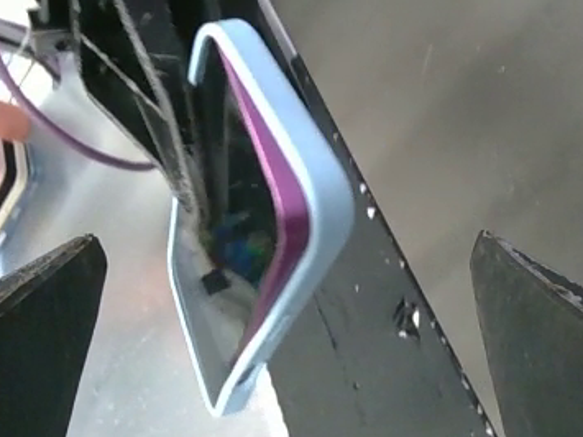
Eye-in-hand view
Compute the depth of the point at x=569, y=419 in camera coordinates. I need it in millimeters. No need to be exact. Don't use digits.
ninety-nine millimetres
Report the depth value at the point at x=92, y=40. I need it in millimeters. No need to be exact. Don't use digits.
two hundred twenty millimetres
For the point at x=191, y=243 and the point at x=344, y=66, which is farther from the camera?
the point at x=344, y=66
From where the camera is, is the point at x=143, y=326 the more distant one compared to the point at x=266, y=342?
yep
